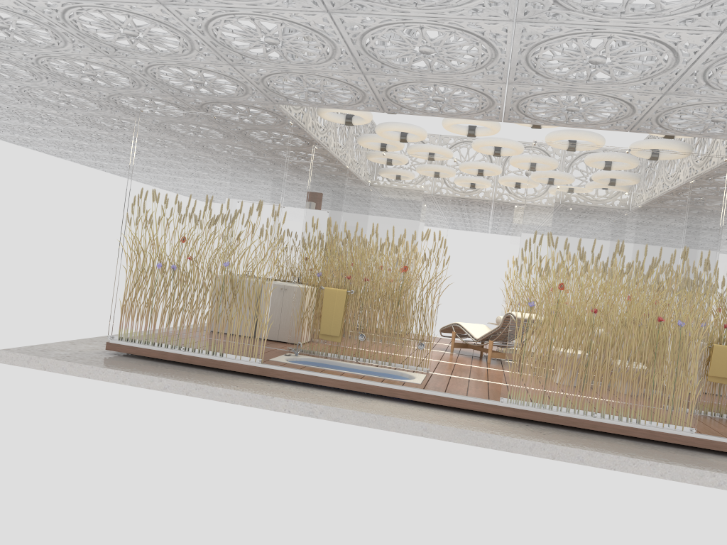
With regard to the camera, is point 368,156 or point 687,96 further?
point 368,156

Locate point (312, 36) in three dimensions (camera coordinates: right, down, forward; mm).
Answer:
(-382, -1750, 4668)

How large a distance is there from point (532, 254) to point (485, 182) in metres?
5.75

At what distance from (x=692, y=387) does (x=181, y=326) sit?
5.16 metres

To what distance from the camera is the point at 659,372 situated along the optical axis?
19.4 feet

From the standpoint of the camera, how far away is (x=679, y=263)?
5916 mm

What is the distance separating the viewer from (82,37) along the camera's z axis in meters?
5.39

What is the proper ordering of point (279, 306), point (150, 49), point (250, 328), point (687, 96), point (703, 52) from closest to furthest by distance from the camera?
1. point (703, 52)
2. point (687, 96)
3. point (150, 49)
4. point (250, 328)
5. point (279, 306)

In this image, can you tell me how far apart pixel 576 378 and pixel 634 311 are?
2.77 ft

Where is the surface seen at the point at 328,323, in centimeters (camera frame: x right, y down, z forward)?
(-43, 62, 773)

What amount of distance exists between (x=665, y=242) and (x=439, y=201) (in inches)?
103

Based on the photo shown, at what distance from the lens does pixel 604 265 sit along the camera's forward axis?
604 centimetres

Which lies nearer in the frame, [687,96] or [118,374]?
[687,96]

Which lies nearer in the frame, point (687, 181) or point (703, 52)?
point (703, 52)

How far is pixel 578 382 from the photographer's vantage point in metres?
6.06

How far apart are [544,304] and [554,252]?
20.0 inches

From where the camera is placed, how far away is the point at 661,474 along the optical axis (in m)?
5.28

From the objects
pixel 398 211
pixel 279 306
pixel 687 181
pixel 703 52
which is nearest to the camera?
pixel 703 52

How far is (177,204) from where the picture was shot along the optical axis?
22.6 feet

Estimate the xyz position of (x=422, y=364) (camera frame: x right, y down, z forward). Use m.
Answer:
(0.71, 1.11, 7.59)

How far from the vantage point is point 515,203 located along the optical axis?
12379mm

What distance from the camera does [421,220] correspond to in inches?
300

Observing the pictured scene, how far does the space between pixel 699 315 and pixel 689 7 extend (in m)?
3.31
